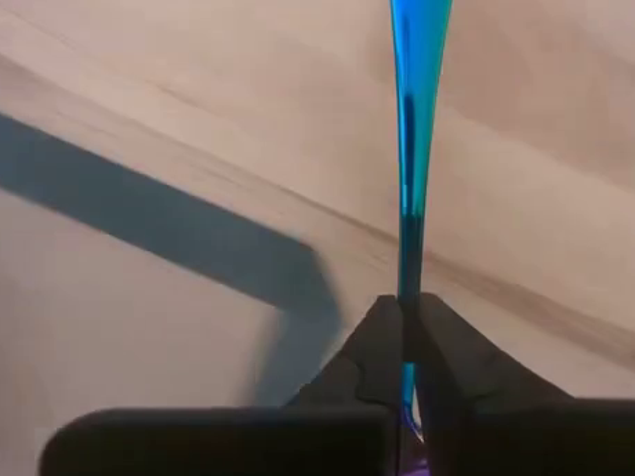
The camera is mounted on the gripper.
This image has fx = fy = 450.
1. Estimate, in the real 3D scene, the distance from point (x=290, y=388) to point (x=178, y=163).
roughly 0.106 meters
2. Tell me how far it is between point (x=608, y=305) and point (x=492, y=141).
0.080 meters or so.
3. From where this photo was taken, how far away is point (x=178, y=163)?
The depth is 0.193 meters.
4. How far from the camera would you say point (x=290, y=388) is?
0.191 meters or so.
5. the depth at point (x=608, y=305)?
0.165 meters from the camera.
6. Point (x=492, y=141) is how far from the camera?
Roughly 0.170 meters.
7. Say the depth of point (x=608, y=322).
Maybe 0.166 meters.
